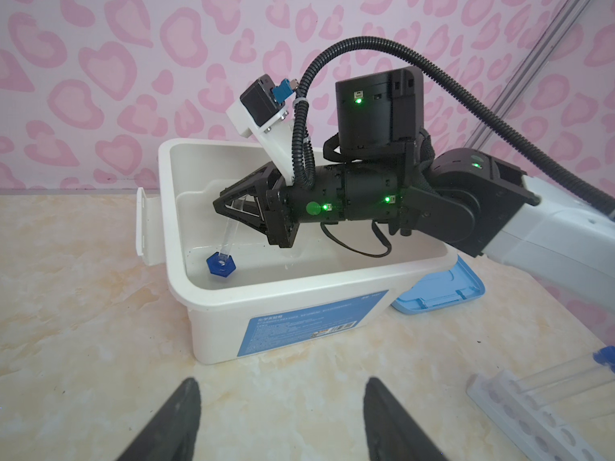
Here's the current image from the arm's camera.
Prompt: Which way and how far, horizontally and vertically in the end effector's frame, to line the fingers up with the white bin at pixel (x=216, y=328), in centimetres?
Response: 5.7 centimetres to the left, then 9.7 centimetres down

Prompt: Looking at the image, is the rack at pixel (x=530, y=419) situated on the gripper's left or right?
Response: right

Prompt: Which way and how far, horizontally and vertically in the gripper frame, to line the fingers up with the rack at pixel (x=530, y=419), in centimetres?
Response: 32.4 centimetres to the right, then 26.0 centimetres down

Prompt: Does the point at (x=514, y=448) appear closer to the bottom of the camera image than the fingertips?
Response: yes

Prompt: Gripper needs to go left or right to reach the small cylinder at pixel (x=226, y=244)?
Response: left

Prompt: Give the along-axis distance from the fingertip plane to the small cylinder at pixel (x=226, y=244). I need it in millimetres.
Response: ~293 millimetres

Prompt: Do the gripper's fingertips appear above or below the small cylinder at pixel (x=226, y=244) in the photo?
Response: below

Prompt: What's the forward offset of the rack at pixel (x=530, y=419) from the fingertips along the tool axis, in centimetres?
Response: ~14.6 centimetres

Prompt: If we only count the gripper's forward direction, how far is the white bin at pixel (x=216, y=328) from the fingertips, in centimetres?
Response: ~13.2 centimetres

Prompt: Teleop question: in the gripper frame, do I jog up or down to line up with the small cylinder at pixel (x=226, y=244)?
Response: down

